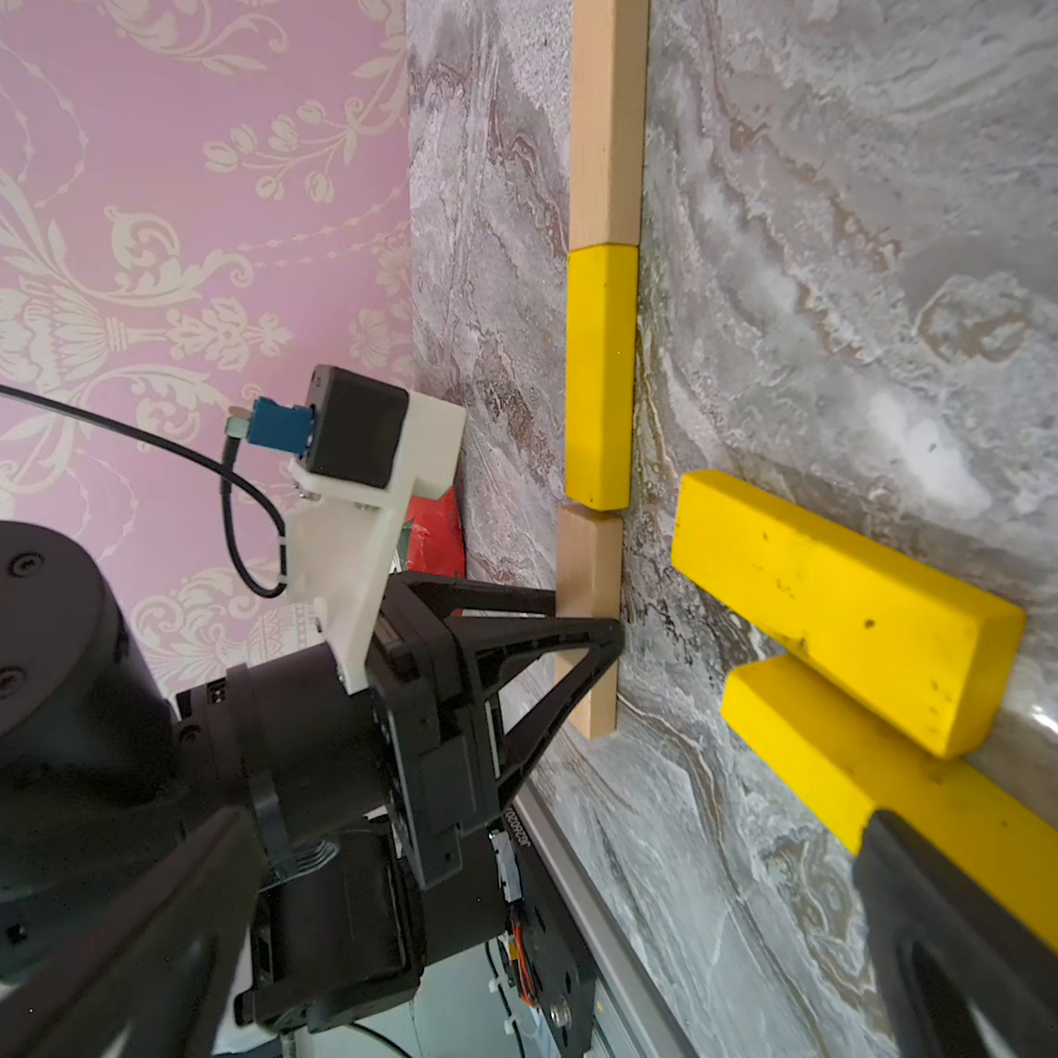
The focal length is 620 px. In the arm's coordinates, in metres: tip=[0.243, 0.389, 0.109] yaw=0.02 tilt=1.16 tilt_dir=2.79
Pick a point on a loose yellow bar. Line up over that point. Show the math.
Loose yellow bar: at (1051, 872)
Going straight down, the gripper lands at: (903, 739)
Error right in the picture ≈ 0.026 m
Error up in the picture ≈ -0.012 m
Picture right, in the arm's axes = (cos(yaw), sin(yaw)) = (cos(0.02), sin(0.02)) = (1.000, 0.020)
Picture up, in the arm's axes = (-sin(yaw), cos(yaw)) = (-0.020, 1.000)
Move = error right · picture right + error up · picture up = 0.026 · (1.000, 0.020) + (-0.012) · (-0.020, 1.000) = (0.026, -0.011) m
Target = tip + move = (0.243, 0.389) + (0.026, -0.011) = (0.269, 0.378) m
Distance to move = √(0.026² + (-0.011)²) = 0.028 m
Lined up before the move (within 0.02 m)? 0.028 ≥ 0.02, so no
